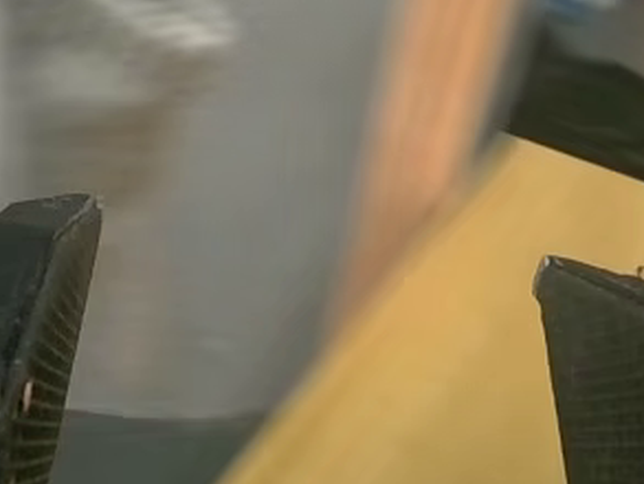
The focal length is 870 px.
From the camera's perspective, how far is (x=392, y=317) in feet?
1.287

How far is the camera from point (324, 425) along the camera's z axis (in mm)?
336

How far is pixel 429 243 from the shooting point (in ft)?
1.471

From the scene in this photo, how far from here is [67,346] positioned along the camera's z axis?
8.2cm

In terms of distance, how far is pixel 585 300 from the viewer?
0.323ft

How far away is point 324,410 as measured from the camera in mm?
342

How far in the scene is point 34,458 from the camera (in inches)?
2.87

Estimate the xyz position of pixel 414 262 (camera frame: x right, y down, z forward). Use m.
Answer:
(0.045, 0.010, 0.434)

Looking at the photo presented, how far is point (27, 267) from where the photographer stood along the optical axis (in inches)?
2.95

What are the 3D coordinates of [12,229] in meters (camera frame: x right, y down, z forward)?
(-0.029, -0.001, 0.081)

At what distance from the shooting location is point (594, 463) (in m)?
0.092

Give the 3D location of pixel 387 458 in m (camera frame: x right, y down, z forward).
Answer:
(0.024, 0.080, 0.327)
